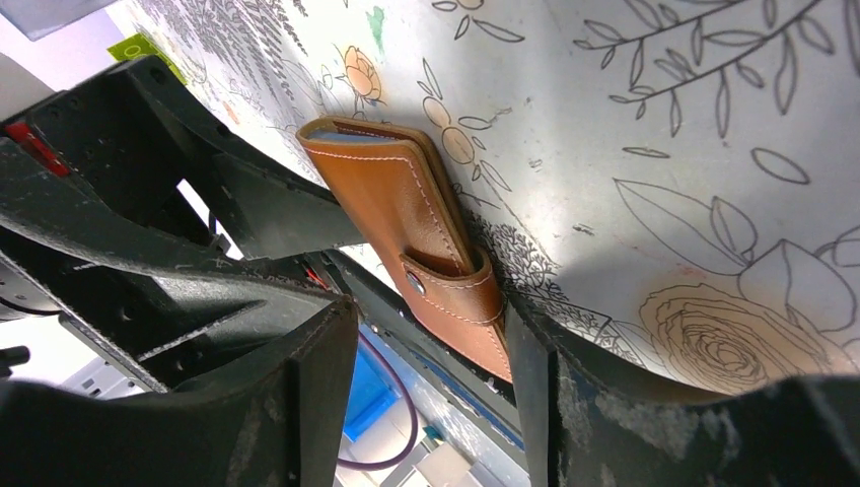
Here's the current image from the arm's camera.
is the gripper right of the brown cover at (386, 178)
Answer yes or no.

yes

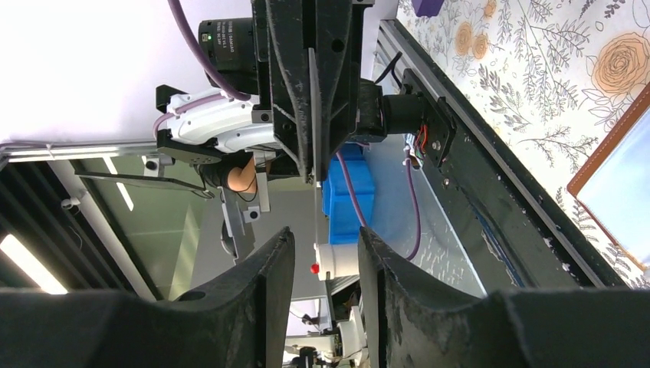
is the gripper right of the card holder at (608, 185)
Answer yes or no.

no

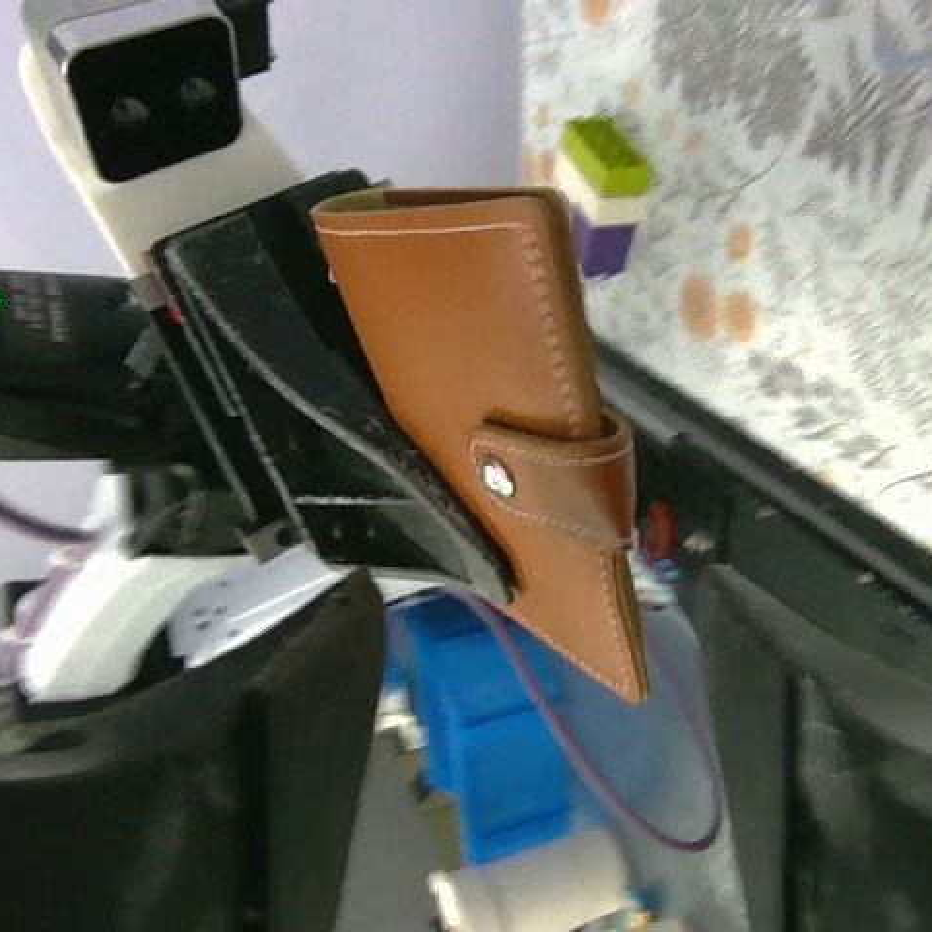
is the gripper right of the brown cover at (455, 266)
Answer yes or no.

yes

